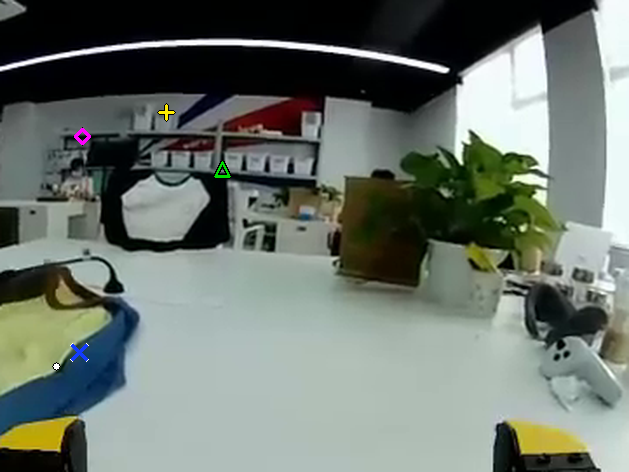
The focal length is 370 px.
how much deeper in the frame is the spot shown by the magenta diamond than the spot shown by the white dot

475.0 cm

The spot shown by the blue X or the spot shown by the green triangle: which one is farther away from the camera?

the spot shown by the green triangle

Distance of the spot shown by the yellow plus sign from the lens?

517.3 cm

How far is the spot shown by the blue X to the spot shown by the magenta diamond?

616.8 cm

